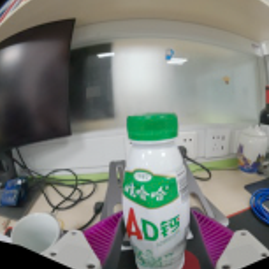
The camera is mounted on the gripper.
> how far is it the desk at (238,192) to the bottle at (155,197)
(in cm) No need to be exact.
Estimated: 31 cm.
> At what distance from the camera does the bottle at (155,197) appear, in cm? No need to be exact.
10 cm, roughly.
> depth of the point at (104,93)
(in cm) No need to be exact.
Close to 41 cm.
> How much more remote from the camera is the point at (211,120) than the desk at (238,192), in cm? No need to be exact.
The point at (211,120) sits 15 cm further back.
